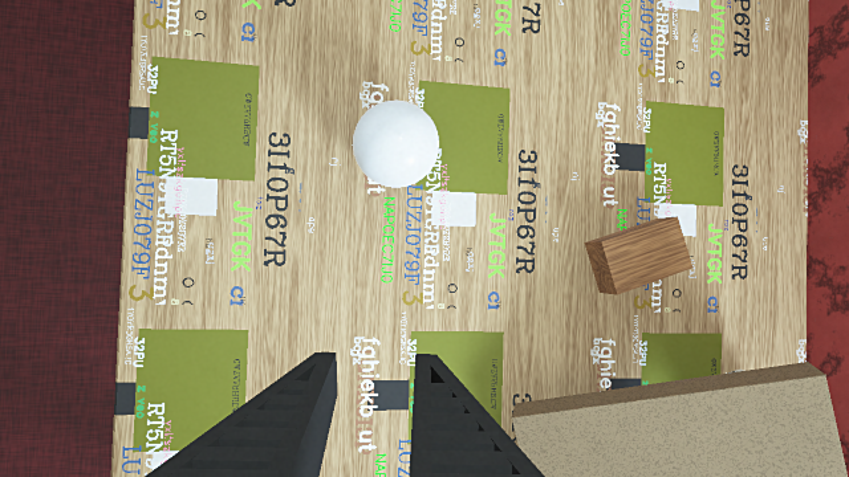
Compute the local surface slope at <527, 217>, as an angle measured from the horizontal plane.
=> 0 deg.
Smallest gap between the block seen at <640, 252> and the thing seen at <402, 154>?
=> 6.1 inches.
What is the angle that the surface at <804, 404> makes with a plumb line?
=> 64 deg.
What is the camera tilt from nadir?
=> 11 deg.
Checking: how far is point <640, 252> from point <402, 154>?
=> 8.7 inches.
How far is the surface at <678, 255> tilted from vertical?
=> 90 deg.
